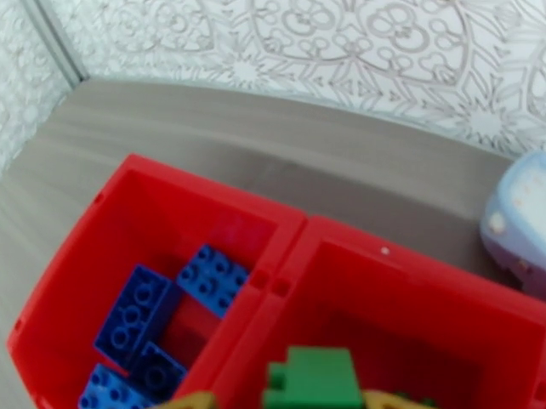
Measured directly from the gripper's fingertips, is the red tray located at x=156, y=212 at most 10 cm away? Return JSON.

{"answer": false}

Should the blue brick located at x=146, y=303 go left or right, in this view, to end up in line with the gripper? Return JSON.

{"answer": "right"}

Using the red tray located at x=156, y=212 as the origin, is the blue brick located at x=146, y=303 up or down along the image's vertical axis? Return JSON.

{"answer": "down"}

